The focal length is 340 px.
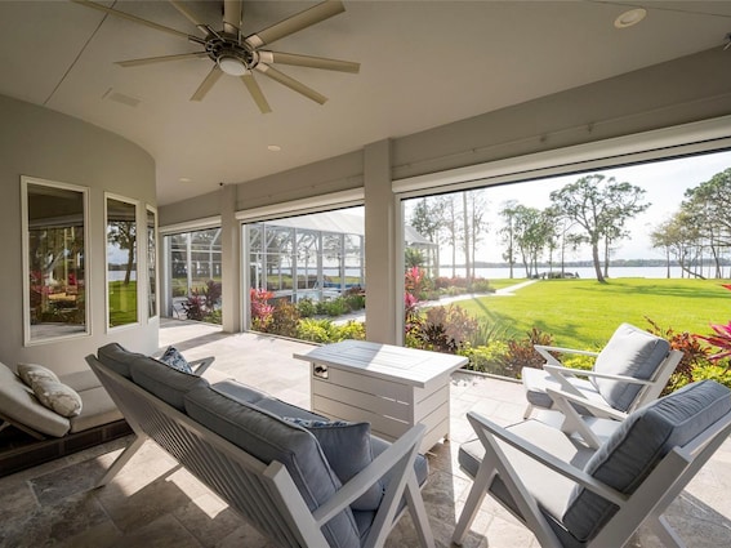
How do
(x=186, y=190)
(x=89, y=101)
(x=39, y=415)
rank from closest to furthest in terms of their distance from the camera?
1. (x=39, y=415)
2. (x=89, y=101)
3. (x=186, y=190)

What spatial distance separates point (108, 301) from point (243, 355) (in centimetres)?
178

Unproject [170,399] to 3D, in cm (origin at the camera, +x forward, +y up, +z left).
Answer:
(136, -49, 77)

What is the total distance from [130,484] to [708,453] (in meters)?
2.89

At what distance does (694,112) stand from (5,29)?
16.9 feet

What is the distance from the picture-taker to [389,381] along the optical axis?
2.23 metres

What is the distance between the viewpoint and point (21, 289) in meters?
3.52

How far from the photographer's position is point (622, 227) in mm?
3380

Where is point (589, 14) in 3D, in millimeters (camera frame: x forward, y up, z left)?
(2248, 1736, -1506)

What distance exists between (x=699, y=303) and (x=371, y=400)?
3120mm

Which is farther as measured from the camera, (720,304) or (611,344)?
(720,304)

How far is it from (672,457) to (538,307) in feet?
10.3

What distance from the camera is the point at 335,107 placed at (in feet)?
11.6

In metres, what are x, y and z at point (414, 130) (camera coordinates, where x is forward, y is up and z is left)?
(4.10, 1.73, -0.60)

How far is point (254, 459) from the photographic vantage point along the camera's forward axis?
953 mm

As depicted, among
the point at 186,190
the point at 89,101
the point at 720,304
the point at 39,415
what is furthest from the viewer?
the point at 186,190

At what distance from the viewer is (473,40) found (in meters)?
2.50

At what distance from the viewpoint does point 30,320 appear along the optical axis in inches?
141

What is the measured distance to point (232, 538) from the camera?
64.9 inches

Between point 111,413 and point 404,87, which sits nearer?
point 111,413

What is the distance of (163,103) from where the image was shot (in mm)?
3482

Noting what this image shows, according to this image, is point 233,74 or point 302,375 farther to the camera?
point 302,375

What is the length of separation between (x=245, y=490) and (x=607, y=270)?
3.79m
